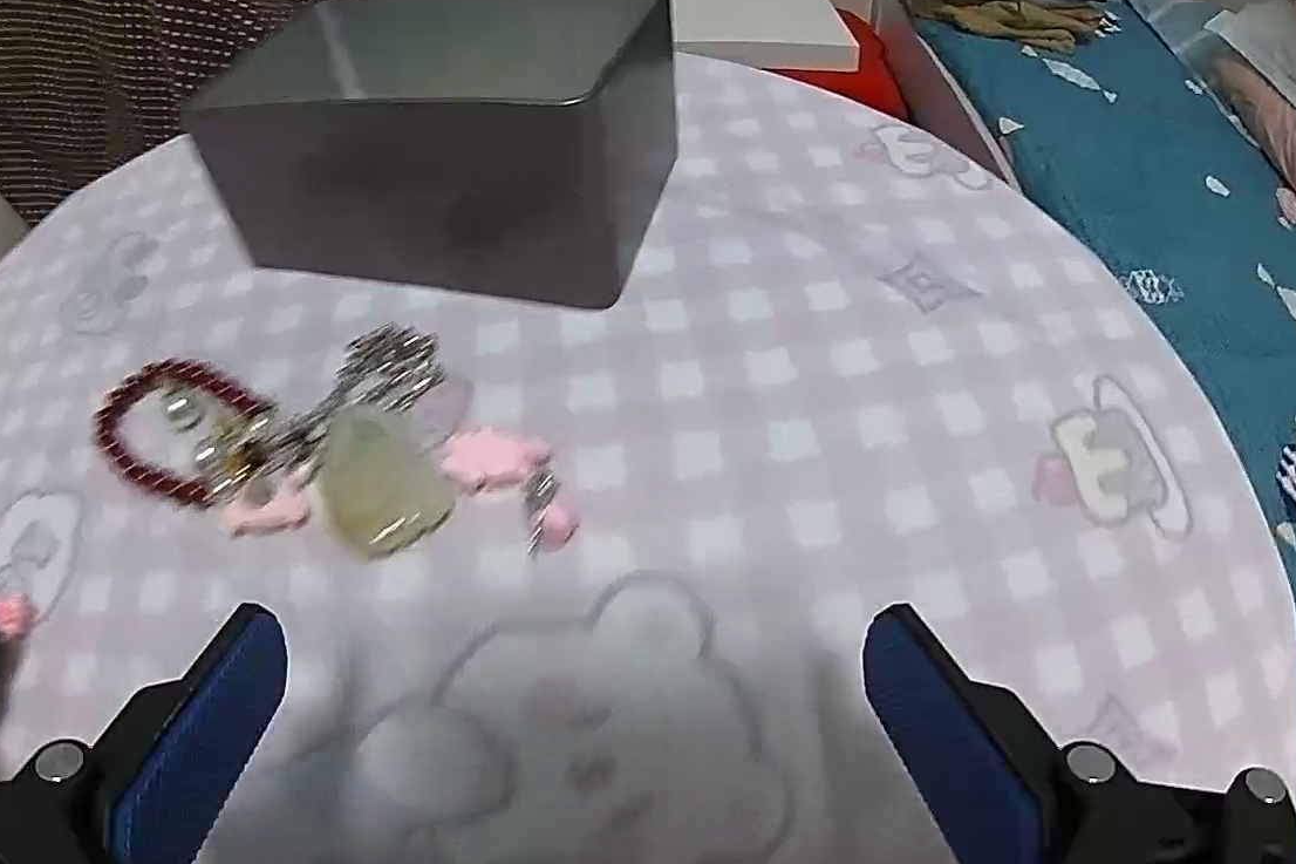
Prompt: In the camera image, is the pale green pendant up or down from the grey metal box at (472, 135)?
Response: Down.

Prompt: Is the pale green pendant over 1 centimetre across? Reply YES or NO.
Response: YES.

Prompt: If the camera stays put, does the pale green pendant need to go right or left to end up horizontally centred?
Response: Right.

